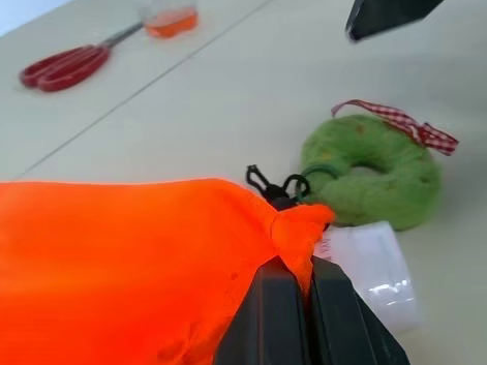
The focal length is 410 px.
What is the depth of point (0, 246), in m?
0.176
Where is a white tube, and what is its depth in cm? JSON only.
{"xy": [372, 276], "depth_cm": 12.5}
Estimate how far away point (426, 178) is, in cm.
17.5
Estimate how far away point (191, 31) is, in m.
0.429
